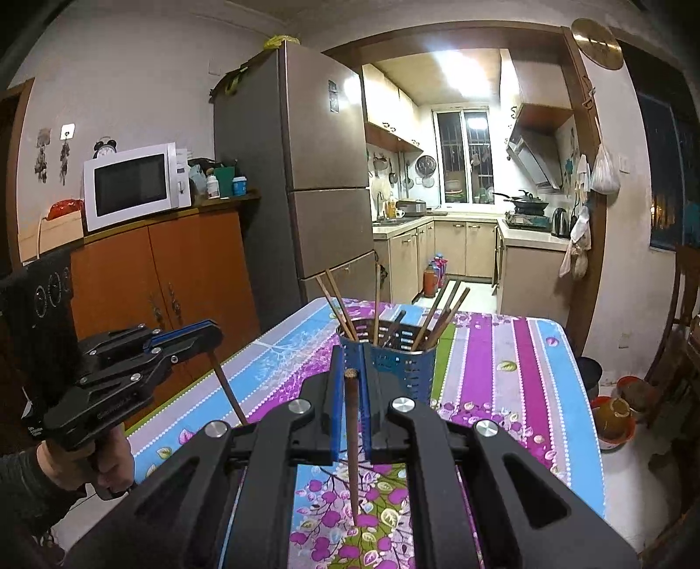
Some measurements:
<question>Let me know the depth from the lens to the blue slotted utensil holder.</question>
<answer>34.0 centimeters</answer>
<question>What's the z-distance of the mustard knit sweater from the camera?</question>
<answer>no mustard knit sweater visible</answer>
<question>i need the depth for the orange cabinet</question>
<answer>80.8 centimeters</answer>
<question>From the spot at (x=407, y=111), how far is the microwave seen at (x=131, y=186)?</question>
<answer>291.1 centimeters</answer>
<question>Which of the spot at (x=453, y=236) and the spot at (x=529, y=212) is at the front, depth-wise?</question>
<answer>the spot at (x=529, y=212)</answer>
